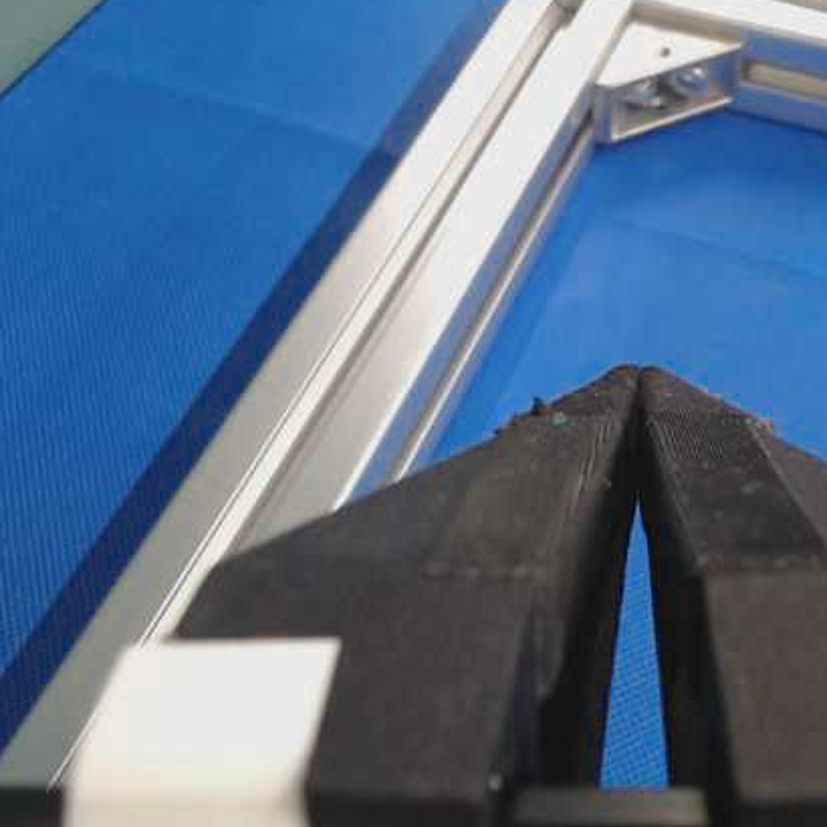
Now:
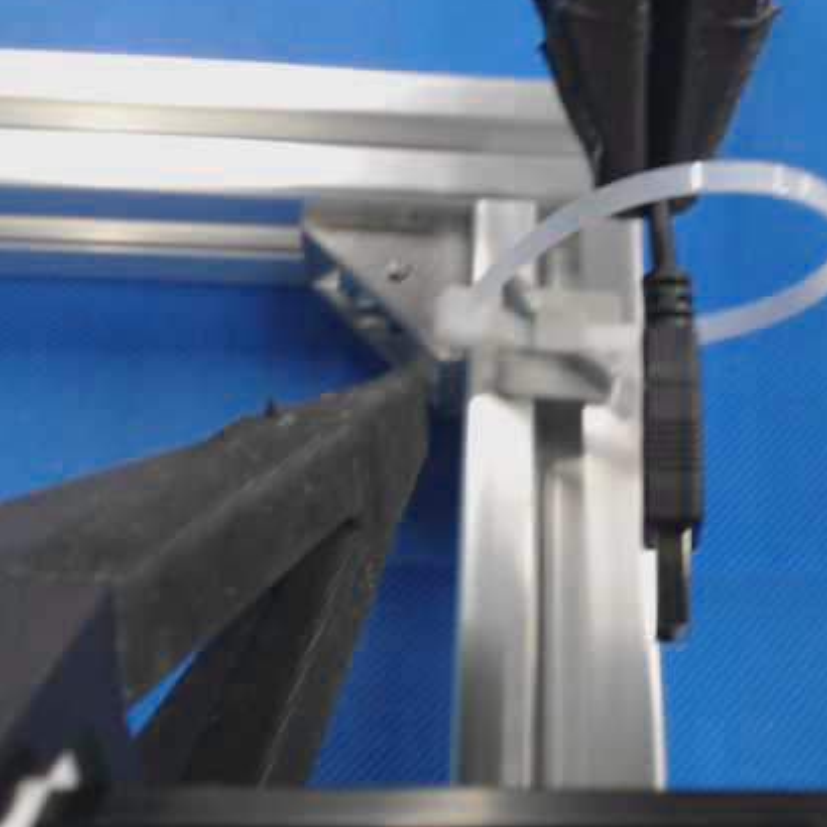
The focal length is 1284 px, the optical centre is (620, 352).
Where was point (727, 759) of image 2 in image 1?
out of view
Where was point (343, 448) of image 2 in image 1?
on the gripper
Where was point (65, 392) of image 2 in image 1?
out of view
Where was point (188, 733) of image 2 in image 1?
on the gripper
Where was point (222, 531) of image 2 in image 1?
on the gripper
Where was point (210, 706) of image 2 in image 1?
on the gripper
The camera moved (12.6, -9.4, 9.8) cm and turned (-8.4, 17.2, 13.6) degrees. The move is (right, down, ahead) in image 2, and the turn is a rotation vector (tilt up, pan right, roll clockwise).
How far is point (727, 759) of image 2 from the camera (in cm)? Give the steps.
In image 1: out of view, so can't triangulate
Depth ≈ 19.8 cm
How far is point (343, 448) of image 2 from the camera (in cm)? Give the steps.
In image 1: it moves with the camera, so can't triangulate
Depth ≈ 12.5 cm
